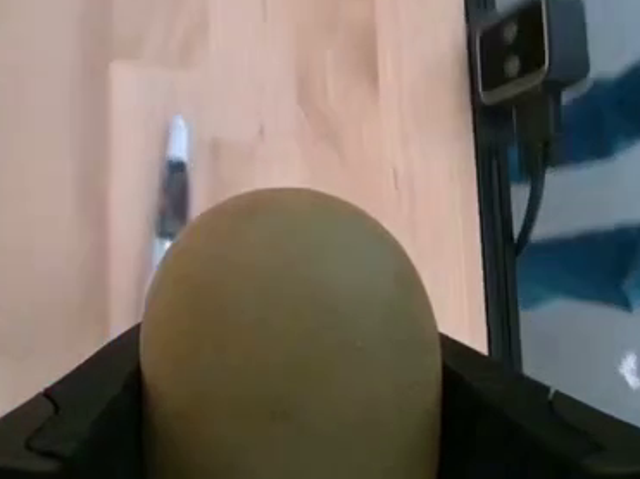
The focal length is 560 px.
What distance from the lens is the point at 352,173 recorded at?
0.29m

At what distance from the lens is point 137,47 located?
0.25 meters

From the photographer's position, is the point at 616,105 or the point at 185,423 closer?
the point at 185,423

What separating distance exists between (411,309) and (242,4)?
9.33 inches

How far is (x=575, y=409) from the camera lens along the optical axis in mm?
76

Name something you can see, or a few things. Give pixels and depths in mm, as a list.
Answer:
- brownish-green oval fruit [290, 369]: 74 mm

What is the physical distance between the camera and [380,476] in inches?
3.04

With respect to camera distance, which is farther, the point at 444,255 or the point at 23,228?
the point at 444,255

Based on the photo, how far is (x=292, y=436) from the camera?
7.3cm

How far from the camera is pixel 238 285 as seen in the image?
76 millimetres

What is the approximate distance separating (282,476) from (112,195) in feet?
0.64

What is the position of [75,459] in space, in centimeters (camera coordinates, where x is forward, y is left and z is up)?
(5.8, 2.7, -2.4)

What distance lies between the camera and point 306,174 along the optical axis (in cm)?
27.8

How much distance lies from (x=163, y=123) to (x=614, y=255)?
85.1cm

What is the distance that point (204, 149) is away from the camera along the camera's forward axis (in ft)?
0.85

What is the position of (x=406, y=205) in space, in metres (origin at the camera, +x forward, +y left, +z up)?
(0.298, -0.043, 0.017)

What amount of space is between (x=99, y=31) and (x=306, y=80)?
102mm

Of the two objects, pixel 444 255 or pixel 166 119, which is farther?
pixel 444 255
